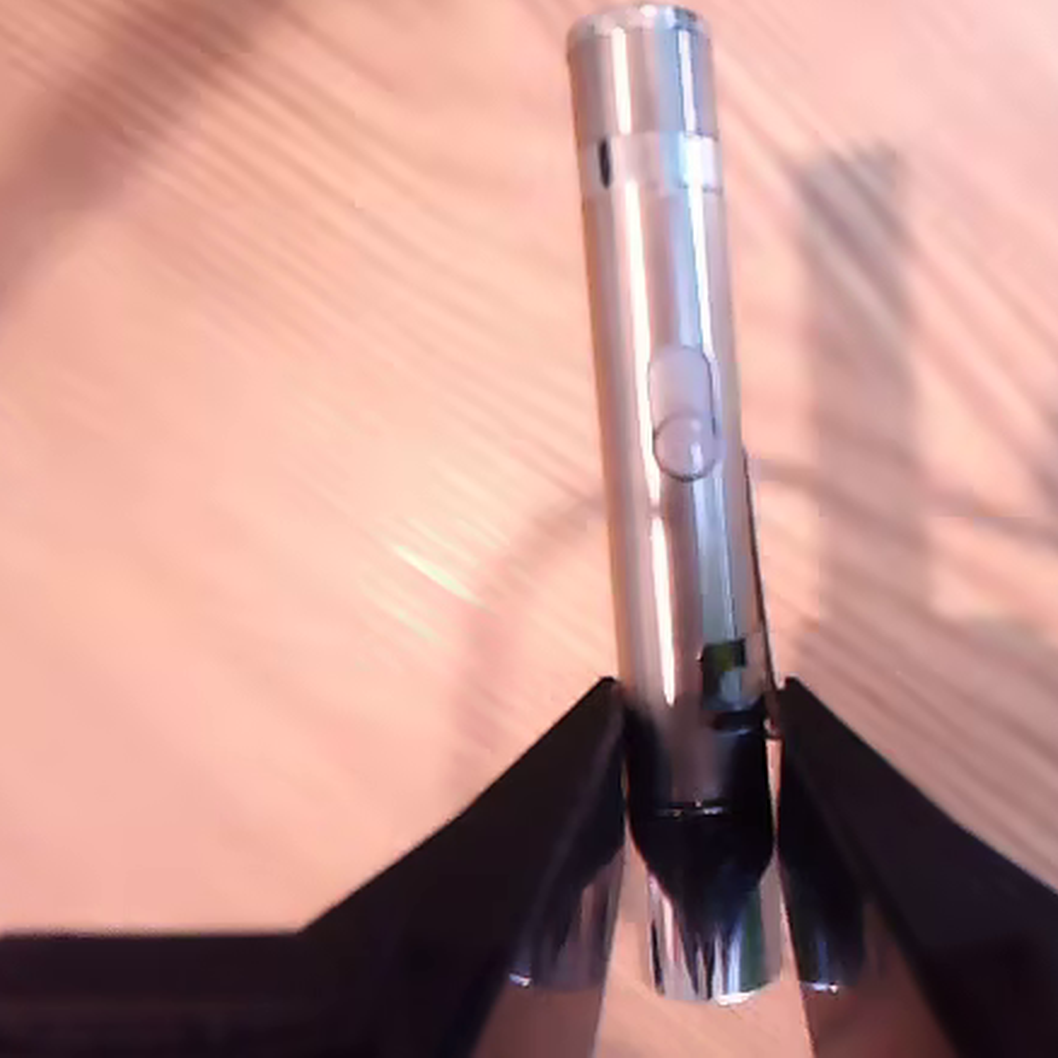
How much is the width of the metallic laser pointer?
roughly 17 millimetres
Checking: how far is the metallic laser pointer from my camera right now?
roughly 126 millimetres
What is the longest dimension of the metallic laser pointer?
roughly 111 millimetres
